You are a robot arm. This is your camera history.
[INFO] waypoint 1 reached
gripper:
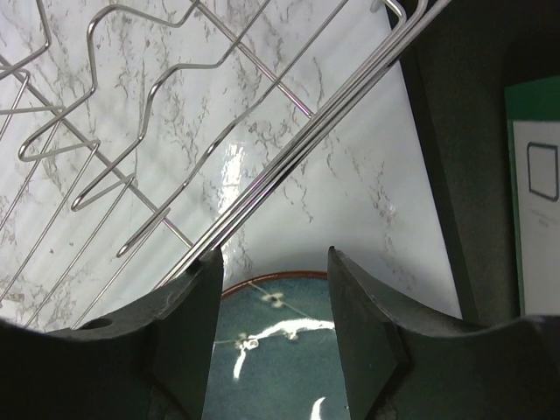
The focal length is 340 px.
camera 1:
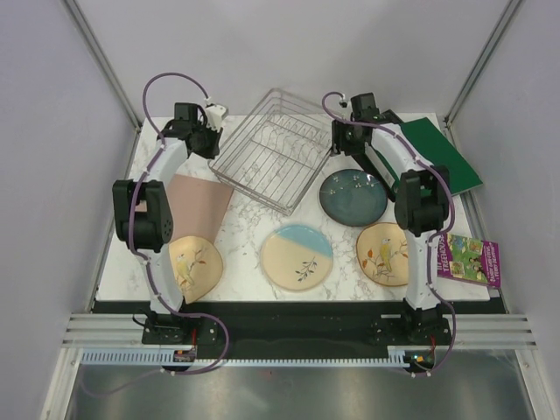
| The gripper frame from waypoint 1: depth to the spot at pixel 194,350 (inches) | 4.0 |
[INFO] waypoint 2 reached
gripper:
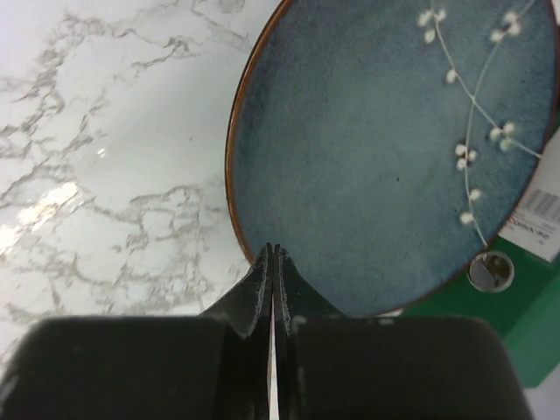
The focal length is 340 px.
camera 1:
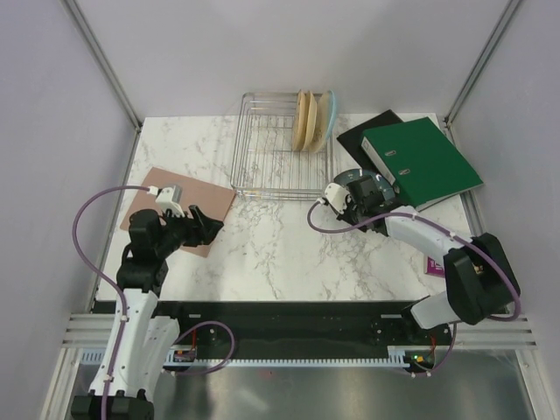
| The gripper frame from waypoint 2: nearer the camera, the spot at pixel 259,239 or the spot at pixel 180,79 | spot at pixel 180,79 |
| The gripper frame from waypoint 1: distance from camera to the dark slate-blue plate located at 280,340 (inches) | 9.4 |
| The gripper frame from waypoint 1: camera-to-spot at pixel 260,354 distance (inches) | 9.7 |
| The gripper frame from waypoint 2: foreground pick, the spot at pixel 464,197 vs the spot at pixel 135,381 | spot at pixel 135,381 |
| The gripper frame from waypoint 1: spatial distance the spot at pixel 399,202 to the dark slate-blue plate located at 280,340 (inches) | 4.9 |
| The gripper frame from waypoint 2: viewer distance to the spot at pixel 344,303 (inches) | 8.5 |
